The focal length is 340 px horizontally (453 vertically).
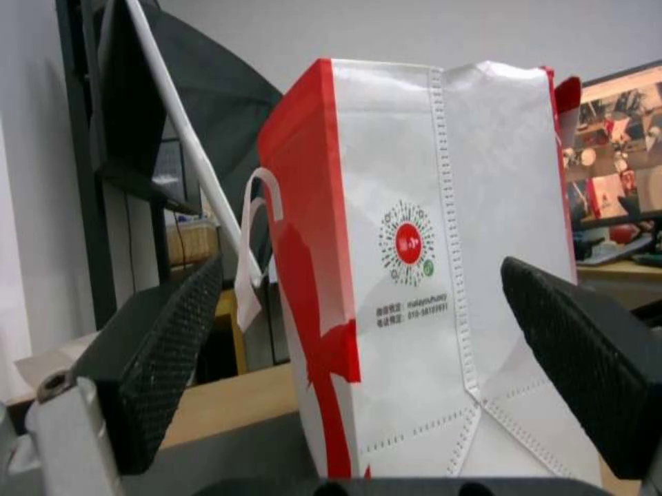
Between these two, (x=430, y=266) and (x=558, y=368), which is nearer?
(x=558, y=368)

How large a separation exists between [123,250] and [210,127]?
40.4 cm

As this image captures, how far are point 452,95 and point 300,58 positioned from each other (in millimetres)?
2422

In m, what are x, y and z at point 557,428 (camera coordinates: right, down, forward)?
(0.181, 0.108, 0.268)

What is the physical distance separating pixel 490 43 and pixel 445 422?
279.1 cm

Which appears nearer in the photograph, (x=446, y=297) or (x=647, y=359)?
(x=647, y=359)

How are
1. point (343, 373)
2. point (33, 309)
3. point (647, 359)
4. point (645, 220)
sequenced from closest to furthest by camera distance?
point (647, 359), point (343, 373), point (33, 309), point (645, 220)

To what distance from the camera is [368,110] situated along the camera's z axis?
0.23 meters

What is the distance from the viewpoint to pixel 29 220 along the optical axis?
2.479ft

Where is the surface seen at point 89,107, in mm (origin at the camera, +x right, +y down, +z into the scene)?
(-616, -270, 849)

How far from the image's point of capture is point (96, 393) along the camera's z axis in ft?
0.23

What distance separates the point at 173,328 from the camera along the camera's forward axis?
89mm

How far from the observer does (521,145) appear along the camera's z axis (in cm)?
27.1

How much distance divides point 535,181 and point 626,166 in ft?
3.56

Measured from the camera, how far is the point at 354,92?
0.23 m

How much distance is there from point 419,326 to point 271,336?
265.1 centimetres

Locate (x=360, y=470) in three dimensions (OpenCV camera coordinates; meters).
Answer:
(0.019, 0.108, 0.218)

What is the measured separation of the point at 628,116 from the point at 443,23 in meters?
1.71

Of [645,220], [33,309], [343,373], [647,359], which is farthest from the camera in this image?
[645,220]

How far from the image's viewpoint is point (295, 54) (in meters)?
2.45

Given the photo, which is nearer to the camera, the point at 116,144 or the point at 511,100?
the point at 511,100

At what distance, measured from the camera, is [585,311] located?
86 millimetres

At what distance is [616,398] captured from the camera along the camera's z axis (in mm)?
75
